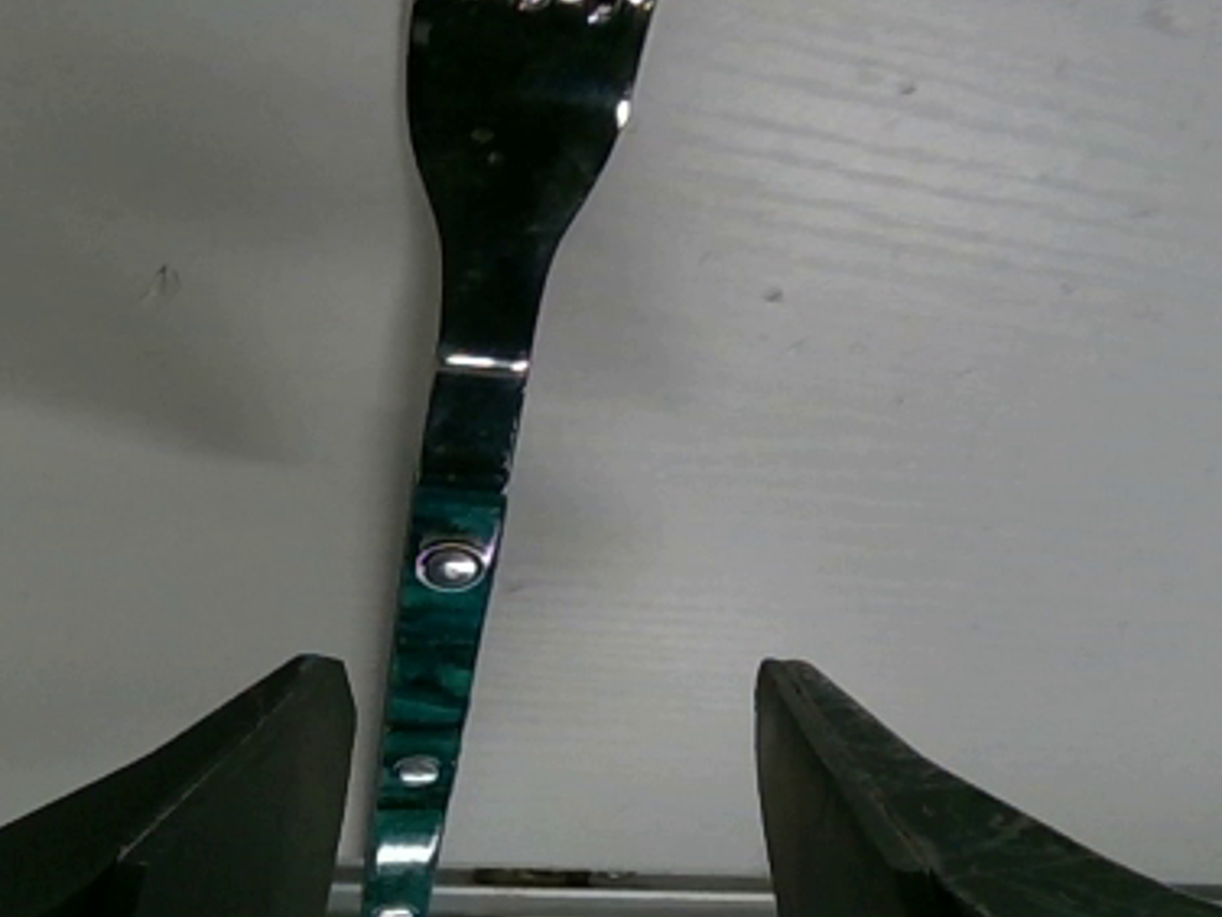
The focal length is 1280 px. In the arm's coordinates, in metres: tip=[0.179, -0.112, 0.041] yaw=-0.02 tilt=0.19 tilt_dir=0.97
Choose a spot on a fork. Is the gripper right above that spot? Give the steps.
Fork: pixel (524, 60)
Where the gripper would land: (525, 508)
Gap right in the image ≈ 0.003 m
Gap up in the image ≈ 0.063 m
Image right, in the arm's axes = (cos(yaw), sin(yaw)) = (cos(-0.02), sin(-0.02)) = (1.000, -0.020)
Image up, in the arm's axes = (-sin(yaw), cos(yaw)) = (0.020, 1.000)
Move = gap right × image right + gap up × image up = 0.003 × (1.000, -0.020) + 0.063 × (0.020, 1.000) = (0.004, 0.063) m
Goal = tip + move = (0.179, -0.112) + (0.004, 0.063) = (0.183, -0.049) m
Distance to move = √(0.004² + 0.063²) = 0.063 m
Lined up (within 0.02 m)? 0.063 ≥ 0.02, so no
